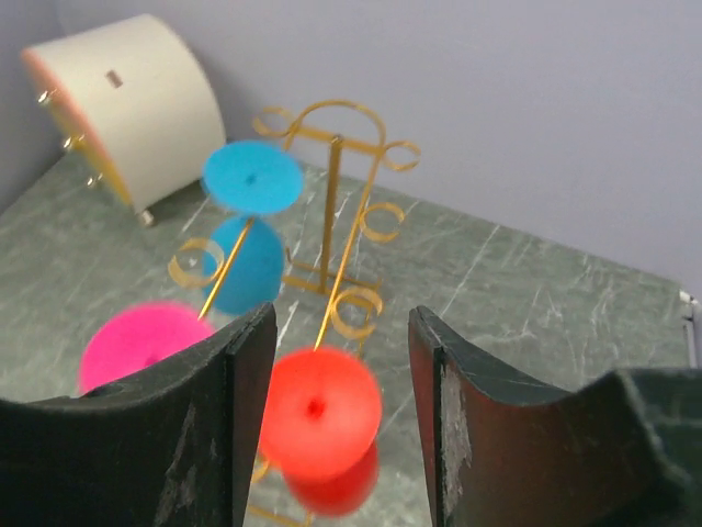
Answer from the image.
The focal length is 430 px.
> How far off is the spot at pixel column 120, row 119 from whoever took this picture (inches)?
About 20.9 inches.
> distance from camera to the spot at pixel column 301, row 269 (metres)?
About 0.685 metres.
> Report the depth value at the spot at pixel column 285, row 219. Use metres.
About 0.736 metres.
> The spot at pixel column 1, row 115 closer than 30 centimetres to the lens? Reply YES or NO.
NO.
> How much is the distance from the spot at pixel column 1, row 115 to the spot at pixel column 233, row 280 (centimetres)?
About 58.5 centimetres.
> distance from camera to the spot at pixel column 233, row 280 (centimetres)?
About 39.3 centimetres.
